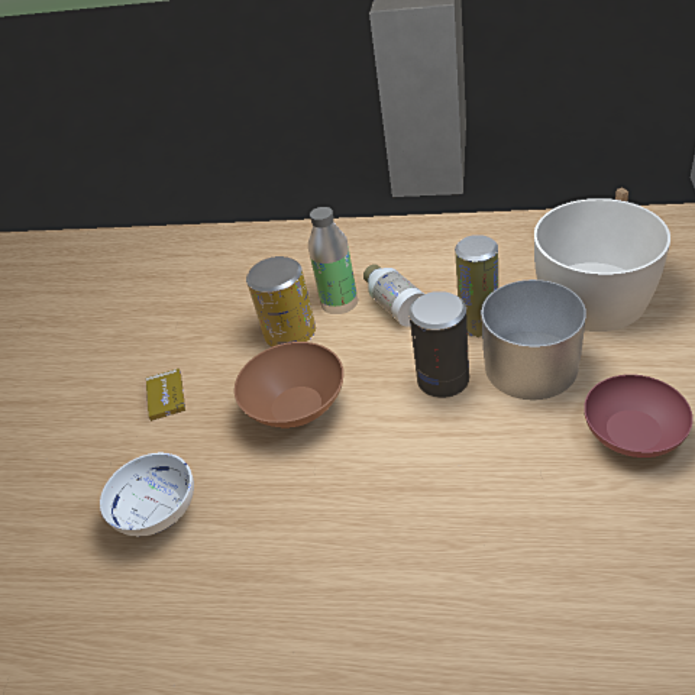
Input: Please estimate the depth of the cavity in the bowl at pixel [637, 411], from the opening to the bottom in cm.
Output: 3.2
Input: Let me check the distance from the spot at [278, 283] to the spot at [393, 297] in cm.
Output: 15.7
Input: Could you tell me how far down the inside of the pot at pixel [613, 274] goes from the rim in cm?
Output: 9.7
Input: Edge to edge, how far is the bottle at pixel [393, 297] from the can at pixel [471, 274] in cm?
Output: 4.4
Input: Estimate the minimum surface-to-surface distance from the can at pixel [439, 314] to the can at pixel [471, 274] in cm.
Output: 5.1
